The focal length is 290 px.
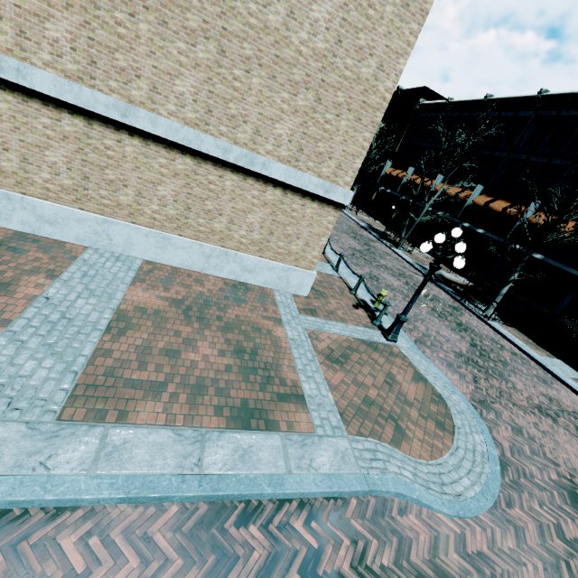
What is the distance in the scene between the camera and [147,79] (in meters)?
6.09

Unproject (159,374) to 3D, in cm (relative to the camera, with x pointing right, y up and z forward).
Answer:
(-217, -143, 484)

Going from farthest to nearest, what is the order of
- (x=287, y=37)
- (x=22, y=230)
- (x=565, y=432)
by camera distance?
(x=565, y=432) → (x=22, y=230) → (x=287, y=37)

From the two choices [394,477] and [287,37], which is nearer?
[394,477]

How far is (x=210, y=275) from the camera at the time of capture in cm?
846

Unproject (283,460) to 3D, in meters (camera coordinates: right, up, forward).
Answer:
(-0.09, -2.54, 4.29)

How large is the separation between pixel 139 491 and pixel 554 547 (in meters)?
6.66

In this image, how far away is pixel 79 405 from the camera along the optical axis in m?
3.94

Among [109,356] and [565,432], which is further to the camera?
[565,432]

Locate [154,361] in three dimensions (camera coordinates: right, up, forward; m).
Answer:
(-2.33, -1.26, 5.03)

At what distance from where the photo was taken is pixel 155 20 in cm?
567

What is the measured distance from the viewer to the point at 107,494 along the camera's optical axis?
3.20m

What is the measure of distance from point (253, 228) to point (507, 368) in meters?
10.6

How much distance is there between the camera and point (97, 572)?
279 cm

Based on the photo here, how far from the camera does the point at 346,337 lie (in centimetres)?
816

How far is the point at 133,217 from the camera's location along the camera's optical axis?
291 inches

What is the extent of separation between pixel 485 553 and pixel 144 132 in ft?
32.8

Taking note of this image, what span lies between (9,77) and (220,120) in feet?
13.1

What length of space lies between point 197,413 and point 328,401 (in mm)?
2521

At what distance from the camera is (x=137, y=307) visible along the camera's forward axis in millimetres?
6090

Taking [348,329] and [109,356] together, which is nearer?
[109,356]

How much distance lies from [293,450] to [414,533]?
6.78 ft

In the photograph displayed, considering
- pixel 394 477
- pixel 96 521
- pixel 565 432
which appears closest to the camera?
pixel 96 521
